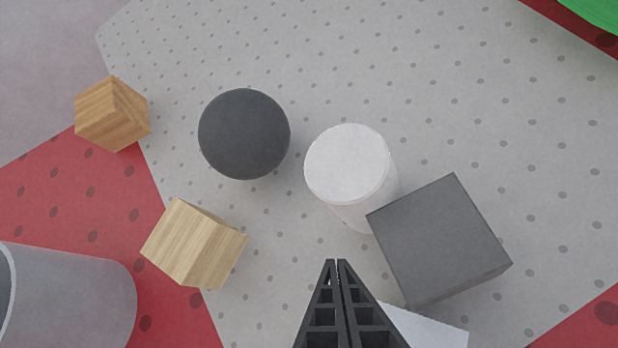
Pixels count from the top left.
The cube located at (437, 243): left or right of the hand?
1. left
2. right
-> 2. right
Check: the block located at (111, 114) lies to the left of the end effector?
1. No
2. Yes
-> 2. Yes
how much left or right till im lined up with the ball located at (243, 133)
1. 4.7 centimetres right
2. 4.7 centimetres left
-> 2. 4.7 centimetres left
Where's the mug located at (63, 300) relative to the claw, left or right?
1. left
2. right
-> 1. left
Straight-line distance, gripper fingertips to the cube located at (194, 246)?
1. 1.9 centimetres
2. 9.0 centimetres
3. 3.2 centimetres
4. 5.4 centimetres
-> 2. 9.0 centimetres
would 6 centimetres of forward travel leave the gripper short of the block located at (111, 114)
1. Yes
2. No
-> 1. Yes
